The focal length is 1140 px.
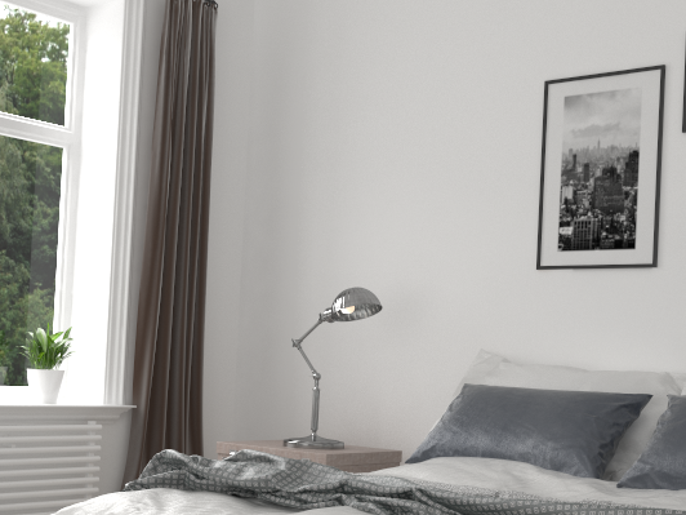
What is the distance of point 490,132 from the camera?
513cm

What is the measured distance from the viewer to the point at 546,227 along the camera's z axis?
4.88 metres

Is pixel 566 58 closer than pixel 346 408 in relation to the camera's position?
Yes

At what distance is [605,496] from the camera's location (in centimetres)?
360

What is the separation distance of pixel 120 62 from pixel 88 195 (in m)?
0.65

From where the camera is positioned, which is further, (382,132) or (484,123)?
(382,132)

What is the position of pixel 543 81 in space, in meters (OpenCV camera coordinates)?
(0.86, -0.75, 4.98)

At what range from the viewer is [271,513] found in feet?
9.87

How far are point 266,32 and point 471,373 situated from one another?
7.60 feet

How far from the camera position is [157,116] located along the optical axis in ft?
18.1

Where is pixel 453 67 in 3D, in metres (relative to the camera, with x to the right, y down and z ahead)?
(0.50, -0.86, 5.30)

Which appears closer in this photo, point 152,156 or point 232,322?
point 152,156

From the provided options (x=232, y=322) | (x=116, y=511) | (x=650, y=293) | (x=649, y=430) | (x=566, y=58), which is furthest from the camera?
(x=232, y=322)

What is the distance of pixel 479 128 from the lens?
5170 millimetres

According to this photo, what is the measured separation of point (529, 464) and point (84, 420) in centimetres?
221

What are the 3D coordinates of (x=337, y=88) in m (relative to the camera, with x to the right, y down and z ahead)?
(-0.03, -0.83, 5.74)

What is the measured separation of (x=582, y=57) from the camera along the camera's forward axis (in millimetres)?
4870

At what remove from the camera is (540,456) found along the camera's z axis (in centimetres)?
401

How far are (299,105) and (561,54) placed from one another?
150 centimetres

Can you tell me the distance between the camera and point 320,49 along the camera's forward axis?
5845 mm

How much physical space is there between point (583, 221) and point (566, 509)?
7.69 feet

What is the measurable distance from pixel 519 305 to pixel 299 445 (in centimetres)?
112

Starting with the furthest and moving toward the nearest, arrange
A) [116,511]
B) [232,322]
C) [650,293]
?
[232,322], [650,293], [116,511]
